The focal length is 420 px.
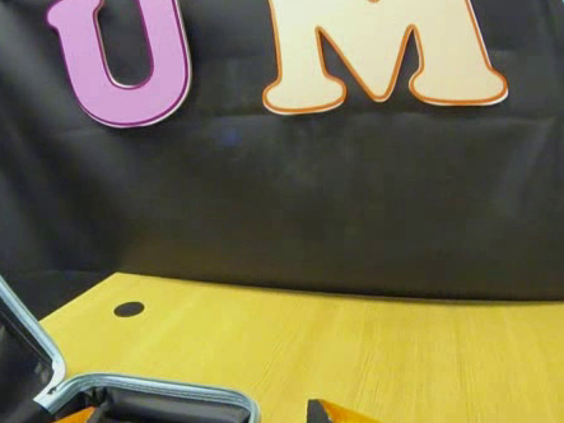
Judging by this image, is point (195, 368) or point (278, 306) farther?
point (278, 306)

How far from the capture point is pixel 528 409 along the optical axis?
37.9 cm

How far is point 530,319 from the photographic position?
56.9cm

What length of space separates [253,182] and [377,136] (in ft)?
0.704

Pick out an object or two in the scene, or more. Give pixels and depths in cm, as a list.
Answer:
- wooden table [430, 370]: 48.8 cm

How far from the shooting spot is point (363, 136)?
606 millimetres

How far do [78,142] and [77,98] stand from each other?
96 mm

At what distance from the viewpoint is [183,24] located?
0.589 m

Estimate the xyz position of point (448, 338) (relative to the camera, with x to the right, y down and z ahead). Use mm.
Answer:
(261, 207, 554)

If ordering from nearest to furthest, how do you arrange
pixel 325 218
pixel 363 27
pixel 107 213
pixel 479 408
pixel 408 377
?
pixel 479 408 < pixel 408 377 < pixel 363 27 < pixel 325 218 < pixel 107 213

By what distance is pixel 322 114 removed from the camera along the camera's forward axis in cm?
60.3

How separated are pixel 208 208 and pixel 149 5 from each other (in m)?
0.408

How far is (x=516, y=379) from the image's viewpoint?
1.440 ft

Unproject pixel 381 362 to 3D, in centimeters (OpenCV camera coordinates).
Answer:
(14.4, 22.8, 51.4)

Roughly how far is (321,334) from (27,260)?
68.7 cm

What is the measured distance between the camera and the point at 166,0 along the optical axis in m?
0.552

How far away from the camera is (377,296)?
690 mm

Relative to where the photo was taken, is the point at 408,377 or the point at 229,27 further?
the point at 229,27
